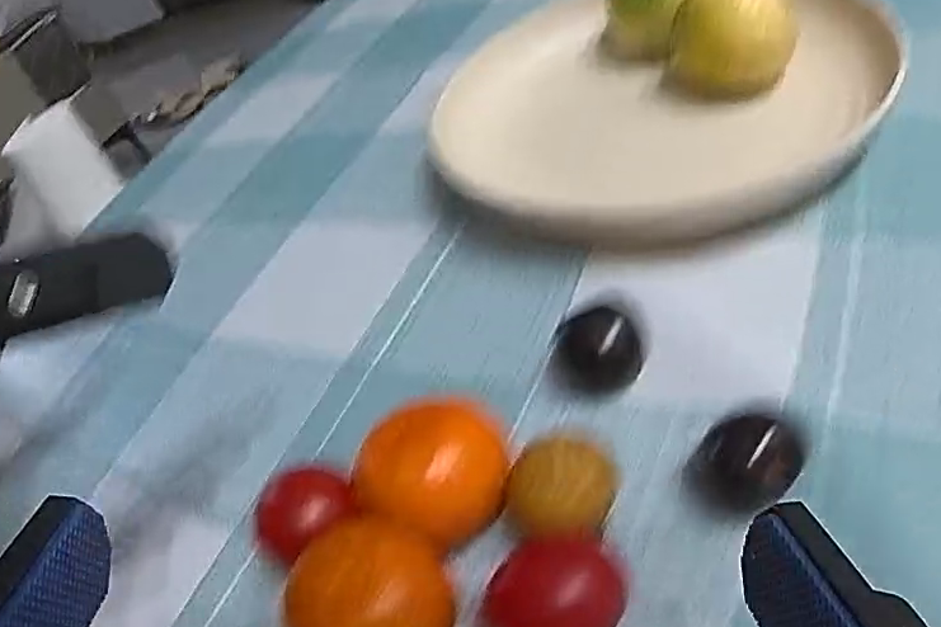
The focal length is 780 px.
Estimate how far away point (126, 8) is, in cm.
285.7
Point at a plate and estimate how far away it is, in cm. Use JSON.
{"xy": [567, 138], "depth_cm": 31.6}
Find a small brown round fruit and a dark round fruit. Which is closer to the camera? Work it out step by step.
Small brown round fruit: at (560, 488), depth: about 17.3 cm
Dark round fruit: at (602, 350), depth: about 20.6 cm
Compare the depths: 17.3 < 20.6
Closer to the camera: small brown round fruit
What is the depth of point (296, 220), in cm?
36.5
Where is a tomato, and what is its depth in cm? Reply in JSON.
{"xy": [553, 603], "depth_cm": 15.1}
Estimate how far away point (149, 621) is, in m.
0.218
